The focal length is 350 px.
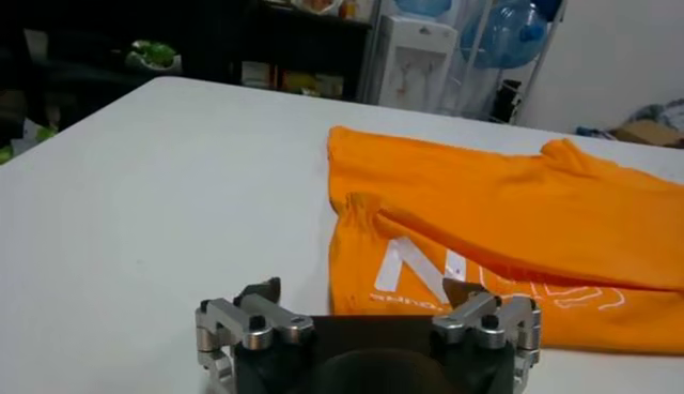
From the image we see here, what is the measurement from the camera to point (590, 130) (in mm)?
2124

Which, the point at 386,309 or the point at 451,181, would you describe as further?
the point at 451,181

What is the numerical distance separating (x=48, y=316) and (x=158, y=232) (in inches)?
3.21

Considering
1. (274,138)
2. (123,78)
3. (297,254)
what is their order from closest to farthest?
(297,254)
(274,138)
(123,78)

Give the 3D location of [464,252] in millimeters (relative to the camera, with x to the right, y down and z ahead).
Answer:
(98, 43, 288)

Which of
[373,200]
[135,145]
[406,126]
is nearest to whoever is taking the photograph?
[373,200]

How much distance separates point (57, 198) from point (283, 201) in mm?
174

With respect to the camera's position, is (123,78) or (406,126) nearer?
(406,126)

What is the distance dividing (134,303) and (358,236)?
0.16 metres

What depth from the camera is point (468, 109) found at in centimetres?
208.4

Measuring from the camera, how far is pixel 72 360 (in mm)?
168

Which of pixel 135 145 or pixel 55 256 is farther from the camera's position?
pixel 135 145

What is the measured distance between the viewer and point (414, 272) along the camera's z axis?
257 millimetres

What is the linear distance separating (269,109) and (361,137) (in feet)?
0.50

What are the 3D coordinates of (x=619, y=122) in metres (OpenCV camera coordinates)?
(1.744, -0.492, 2.209)

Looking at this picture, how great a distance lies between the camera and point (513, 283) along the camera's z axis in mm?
267

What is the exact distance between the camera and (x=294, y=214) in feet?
0.98

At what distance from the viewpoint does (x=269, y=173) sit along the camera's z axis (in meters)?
0.35

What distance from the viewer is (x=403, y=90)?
1644 millimetres

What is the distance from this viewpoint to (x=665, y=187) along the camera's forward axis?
478 mm

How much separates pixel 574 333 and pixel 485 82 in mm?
2045

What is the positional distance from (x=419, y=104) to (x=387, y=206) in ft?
4.86

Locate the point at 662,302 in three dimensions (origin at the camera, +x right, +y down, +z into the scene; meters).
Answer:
(0.243, 0.078, 0.267)
